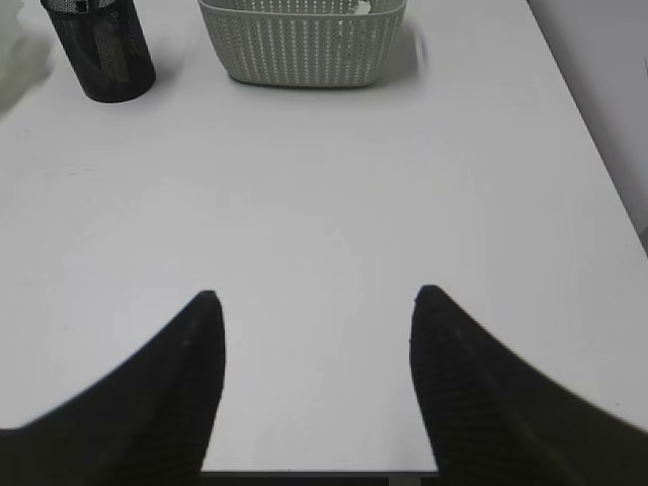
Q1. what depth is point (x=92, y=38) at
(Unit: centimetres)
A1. 45.2 centimetres, roughly.

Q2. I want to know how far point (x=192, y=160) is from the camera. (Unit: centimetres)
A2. Maybe 45.2 centimetres.

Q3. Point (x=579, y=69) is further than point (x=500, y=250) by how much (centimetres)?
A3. Roughly 14.6 centimetres.

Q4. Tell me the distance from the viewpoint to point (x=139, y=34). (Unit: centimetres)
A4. About 48.5 centimetres from the camera.

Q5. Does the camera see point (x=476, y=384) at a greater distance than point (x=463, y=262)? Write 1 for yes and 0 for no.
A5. 0

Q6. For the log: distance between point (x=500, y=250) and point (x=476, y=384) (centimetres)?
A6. roughly 33.1 centimetres

